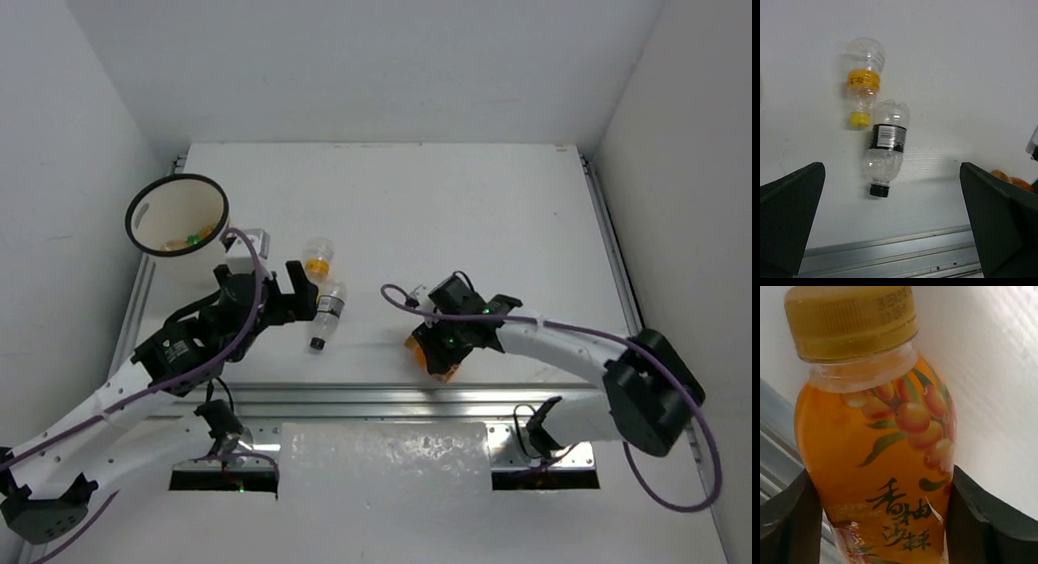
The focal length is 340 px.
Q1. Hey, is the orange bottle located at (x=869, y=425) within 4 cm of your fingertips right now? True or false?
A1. false

